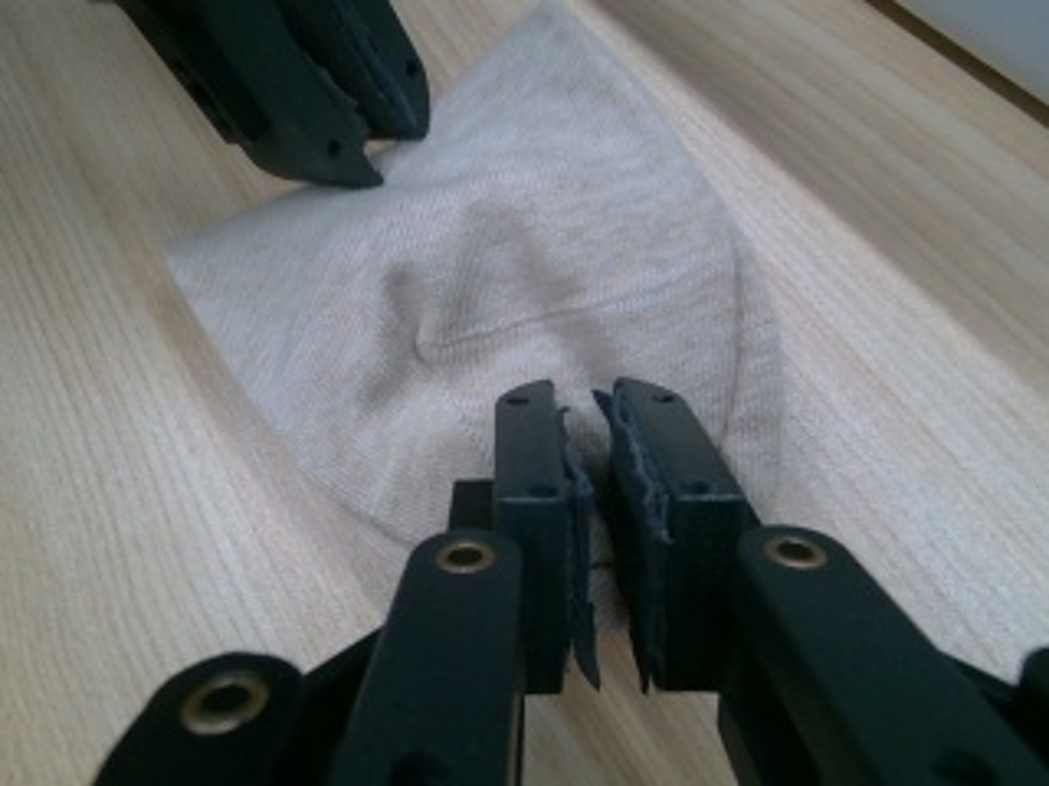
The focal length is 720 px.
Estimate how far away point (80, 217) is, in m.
0.156
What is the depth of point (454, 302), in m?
0.108
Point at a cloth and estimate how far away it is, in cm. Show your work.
Location: (542, 257)
Endpoints: (310, 477), (726, 209)
Apparent span = √((726 - 310)² + (477 - 209)²) = 495 px
Real span ≈ 7.7 cm
Depth = focal length × real span / apparent span = 720 × 7.7 / 495 = 11.2 cm
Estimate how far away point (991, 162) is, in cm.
13.6
